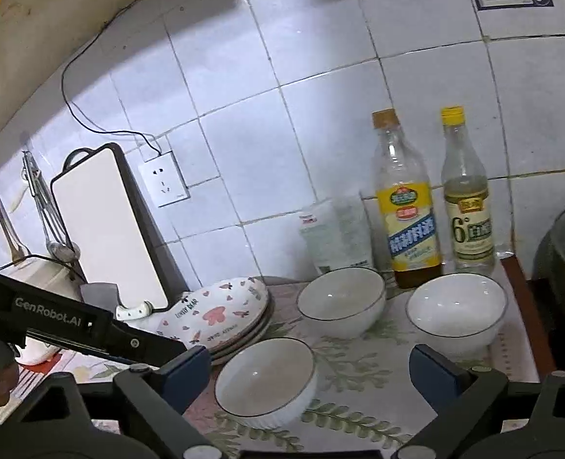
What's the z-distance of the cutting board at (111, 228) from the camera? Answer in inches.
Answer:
27.8
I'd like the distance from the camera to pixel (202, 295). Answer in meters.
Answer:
0.632
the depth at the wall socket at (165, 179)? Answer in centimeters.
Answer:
64.5
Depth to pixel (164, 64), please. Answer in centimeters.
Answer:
54.6
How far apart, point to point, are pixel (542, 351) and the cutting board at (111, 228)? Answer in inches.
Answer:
30.4
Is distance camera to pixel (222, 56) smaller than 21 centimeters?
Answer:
No
